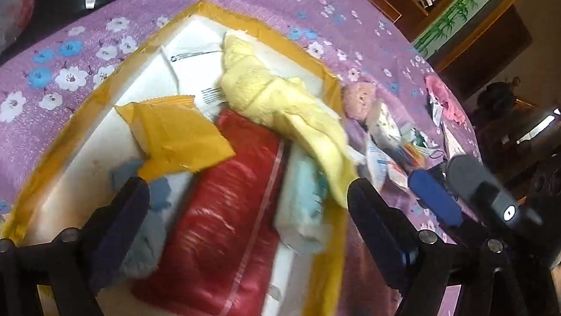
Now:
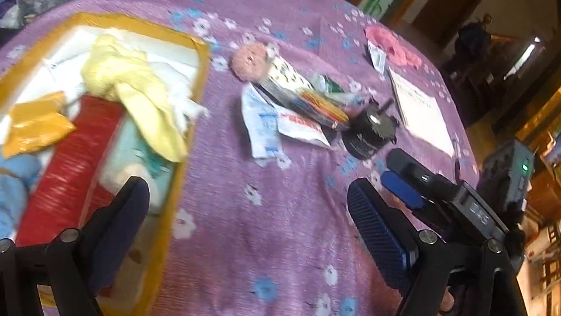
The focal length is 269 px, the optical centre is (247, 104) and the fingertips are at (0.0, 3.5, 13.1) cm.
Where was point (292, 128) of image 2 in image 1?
[396, 176]
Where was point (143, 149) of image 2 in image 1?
[319, 194]
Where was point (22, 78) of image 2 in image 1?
[138, 66]
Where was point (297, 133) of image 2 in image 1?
[399, 182]
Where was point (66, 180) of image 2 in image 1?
[224, 219]
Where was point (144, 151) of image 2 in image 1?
[320, 196]
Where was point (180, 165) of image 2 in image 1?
[342, 210]
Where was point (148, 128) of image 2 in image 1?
[333, 174]
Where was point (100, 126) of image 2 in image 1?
[257, 157]
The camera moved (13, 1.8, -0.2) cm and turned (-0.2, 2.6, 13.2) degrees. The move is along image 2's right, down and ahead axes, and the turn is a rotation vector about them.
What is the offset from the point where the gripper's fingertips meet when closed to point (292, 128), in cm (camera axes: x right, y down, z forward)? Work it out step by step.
Match in image 1: (396, 176)
Lens distortion: too large to triangulate
Depth by eye ≈ 28.2 cm
Right of the camera = (x - centre x) × depth / focal length = (292 - 247) × 28.2 / 269 = 4.7 cm
Down from the camera = (y - centre y) × depth / focal length = (128 - 104) × 28.2 / 269 = 2.5 cm
From the fingertips = (right, down, depth) - fingertips = (4.7, 2.5, 28.2) - (0.0, 3.5, 13.1) = (4.7, -1.0, 15.1) cm
Between the fingers? no
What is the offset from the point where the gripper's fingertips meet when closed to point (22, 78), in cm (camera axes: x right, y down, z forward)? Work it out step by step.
Match in image 1: (138, 66)
Lens distortion: too large to triangulate
Depth by eye ≈ 20.4 cm
Right of the camera ≈ -23.3 cm
Down from the camera ≈ -2.7 cm
From the fingertips = (right, down, depth) - fingertips = (-23.3, -2.7, 20.4) - (0.0, 3.5, 13.1) = (-23.3, -6.2, 7.3) cm
Between the fingers? no
